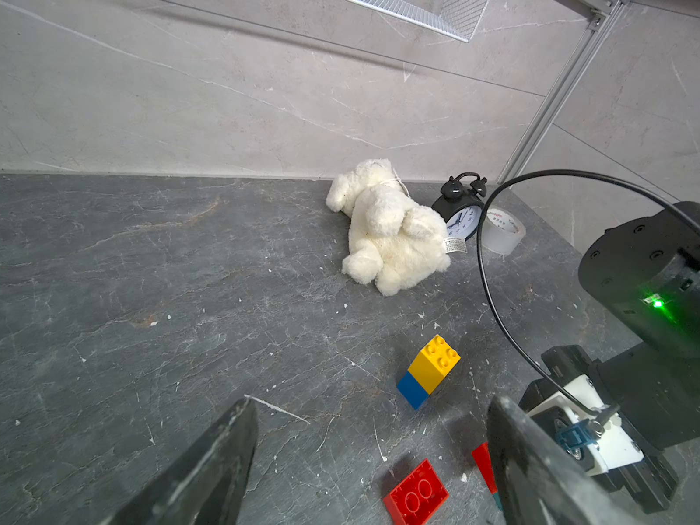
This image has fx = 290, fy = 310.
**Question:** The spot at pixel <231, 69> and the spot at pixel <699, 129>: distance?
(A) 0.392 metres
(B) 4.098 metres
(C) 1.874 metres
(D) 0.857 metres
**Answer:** D

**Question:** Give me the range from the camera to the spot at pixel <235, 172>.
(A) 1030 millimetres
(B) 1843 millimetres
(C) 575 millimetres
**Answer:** C

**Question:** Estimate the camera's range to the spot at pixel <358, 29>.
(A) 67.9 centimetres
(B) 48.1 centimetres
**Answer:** B

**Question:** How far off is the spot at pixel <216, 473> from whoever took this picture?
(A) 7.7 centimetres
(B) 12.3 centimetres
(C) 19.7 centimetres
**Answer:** A

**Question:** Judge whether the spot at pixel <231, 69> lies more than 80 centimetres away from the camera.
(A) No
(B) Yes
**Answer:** A

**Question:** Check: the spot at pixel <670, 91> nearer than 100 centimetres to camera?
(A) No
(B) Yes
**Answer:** B

